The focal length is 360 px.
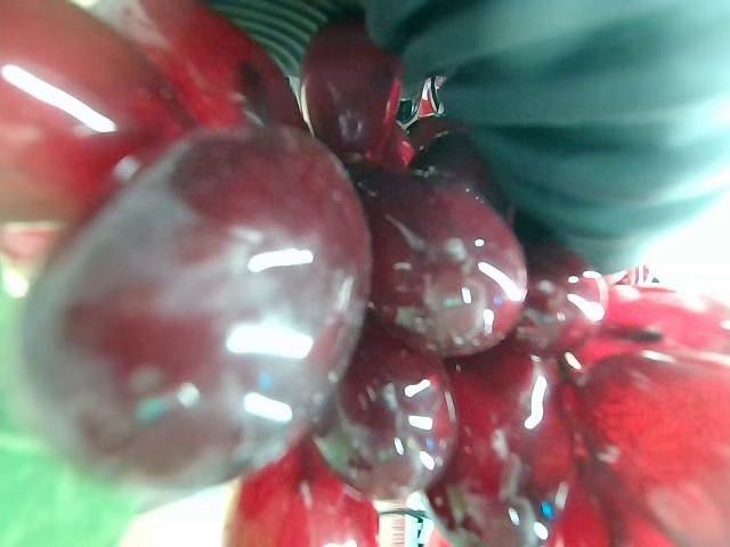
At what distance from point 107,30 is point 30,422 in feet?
0.16

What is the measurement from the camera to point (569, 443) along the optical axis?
2.37 inches

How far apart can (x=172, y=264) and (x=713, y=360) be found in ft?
0.27

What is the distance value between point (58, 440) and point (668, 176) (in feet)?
0.28

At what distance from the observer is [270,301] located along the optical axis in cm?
4.2

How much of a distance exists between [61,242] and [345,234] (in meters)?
0.03

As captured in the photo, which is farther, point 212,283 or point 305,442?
point 305,442

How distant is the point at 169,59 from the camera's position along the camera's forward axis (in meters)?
0.05

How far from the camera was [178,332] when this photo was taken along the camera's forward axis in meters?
0.04

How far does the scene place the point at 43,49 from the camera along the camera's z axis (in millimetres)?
37

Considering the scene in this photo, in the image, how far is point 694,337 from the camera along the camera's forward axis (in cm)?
6.2

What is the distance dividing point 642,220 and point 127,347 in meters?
0.07

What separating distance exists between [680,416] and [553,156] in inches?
1.74

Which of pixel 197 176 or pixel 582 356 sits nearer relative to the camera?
pixel 197 176

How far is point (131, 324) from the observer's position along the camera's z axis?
3.8cm

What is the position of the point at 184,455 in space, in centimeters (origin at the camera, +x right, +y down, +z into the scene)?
(-2.2, 1.9, 4.1)

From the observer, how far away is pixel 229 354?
0.134 ft

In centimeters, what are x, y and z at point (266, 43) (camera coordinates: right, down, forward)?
(-2.3, -5.5, 7.8)

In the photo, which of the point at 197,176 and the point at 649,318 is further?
the point at 649,318

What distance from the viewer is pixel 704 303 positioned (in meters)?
0.07

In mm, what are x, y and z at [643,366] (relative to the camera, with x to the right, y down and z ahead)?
(45, 12, 59)
